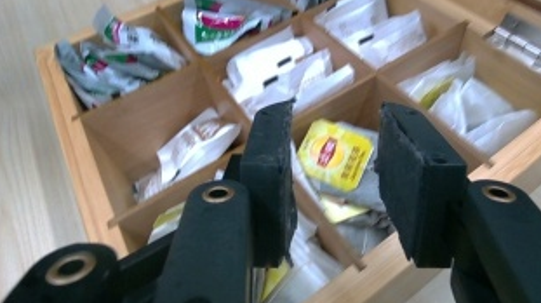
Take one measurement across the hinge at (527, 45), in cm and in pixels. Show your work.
Physical size ≈ 2.0 cm
Endpoints: (520, 60), (536, 27)
Size in pixels = √((536 - 520)² + (60 - 27)²) = 37 px
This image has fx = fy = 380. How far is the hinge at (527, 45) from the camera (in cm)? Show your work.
Distance from the camera = focal length × physical size / size in pixels = 380 × 2.0 / 37 = 20.5 cm
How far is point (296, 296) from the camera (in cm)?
14.6
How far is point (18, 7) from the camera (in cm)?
41.3
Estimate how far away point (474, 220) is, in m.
0.064
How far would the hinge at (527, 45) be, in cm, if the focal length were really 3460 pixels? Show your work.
Distance from the camera = focal length × physical size / size in pixels = 3460 × 2.0 / 37 = 187.0 cm
